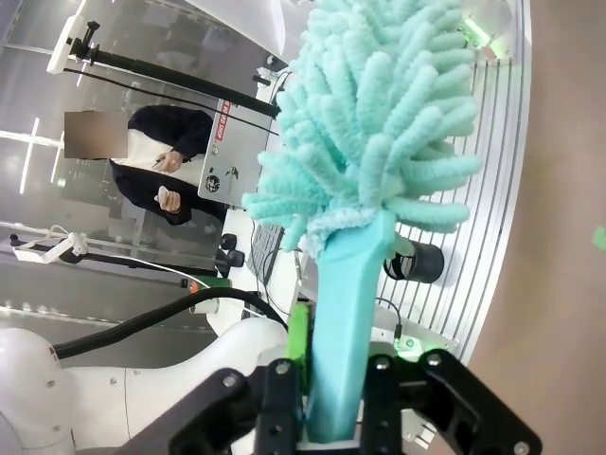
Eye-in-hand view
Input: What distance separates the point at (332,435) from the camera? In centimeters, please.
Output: Around 9.8 cm
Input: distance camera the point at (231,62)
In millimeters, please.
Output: Around 2350 mm
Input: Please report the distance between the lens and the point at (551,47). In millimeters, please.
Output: Around 350 mm
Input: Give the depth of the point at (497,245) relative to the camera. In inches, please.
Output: Around 21.4 in
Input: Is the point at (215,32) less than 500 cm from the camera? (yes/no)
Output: Yes
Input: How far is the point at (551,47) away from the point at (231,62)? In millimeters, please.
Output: Around 2438 mm
